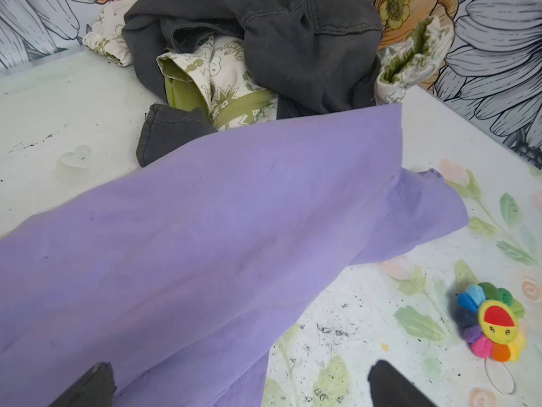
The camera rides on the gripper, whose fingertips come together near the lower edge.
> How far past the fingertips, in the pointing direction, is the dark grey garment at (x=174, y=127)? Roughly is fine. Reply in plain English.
Projected onto the approach axis, the distance from the fingertips to the dark grey garment at (x=174, y=127) comes to 24 cm.
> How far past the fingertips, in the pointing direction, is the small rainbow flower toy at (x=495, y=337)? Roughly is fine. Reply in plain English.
Projected onto the approach axis, the distance from the fingertips to the small rainbow flower toy at (x=495, y=337) comes to 13 cm.
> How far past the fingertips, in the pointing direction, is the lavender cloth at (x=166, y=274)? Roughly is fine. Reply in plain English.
Projected onto the approach axis, the distance from the fingertips to the lavender cloth at (x=166, y=274) comes to 12 cm.
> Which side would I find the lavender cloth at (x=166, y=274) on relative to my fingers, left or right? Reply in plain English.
With respect to the fingers, the lavender cloth at (x=166, y=274) is located on the left.
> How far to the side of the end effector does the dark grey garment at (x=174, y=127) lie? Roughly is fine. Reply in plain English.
With respect to the gripper tips, the lateral displacement of the dark grey garment at (x=174, y=127) is 7 cm left.
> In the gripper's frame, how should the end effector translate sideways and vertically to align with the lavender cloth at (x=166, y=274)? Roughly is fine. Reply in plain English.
To line the gripper up with the lavender cloth at (x=166, y=274) in its own frame, it should move 6 cm left and 5 cm down.
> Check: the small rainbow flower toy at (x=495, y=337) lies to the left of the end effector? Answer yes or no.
No.
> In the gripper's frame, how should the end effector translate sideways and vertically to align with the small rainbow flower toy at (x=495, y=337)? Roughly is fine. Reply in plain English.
The in-plane displacement from the gripper axis to the small rainbow flower toy at (x=495, y=337) amounts to 25 cm right and 13 cm down.
